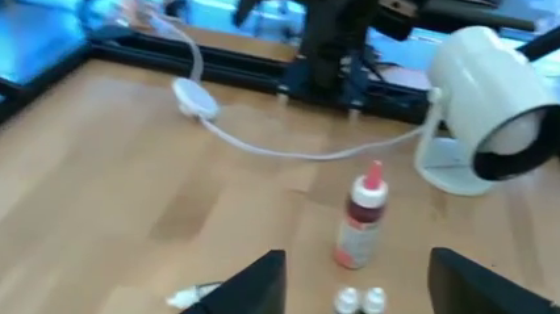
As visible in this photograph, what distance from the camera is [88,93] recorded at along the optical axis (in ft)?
2.026

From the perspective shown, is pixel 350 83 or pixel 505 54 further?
pixel 350 83

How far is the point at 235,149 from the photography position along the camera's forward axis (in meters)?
0.549

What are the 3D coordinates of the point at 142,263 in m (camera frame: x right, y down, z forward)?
(-0.128, 0.100, 0.399)

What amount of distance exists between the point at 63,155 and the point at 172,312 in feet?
0.844

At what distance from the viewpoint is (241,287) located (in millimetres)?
80

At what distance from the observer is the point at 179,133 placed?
564 millimetres

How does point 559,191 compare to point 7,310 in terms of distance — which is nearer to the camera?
point 7,310

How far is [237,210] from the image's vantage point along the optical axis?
18.18 inches

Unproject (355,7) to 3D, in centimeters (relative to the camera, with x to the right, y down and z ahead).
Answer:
(5.6, -11.1, 32.2)

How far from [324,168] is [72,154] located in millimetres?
299

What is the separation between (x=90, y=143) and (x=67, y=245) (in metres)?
0.160

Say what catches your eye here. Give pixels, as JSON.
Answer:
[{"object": "white cable", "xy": [258, 150]}]

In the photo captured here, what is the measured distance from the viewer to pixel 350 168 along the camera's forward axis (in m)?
0.535

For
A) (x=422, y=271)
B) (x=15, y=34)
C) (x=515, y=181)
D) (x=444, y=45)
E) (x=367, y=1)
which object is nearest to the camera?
(x=367, y=1)

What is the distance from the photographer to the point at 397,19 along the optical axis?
345 mm

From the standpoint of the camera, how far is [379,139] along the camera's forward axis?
1.942ft

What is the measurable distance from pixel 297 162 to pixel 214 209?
5.10 inches
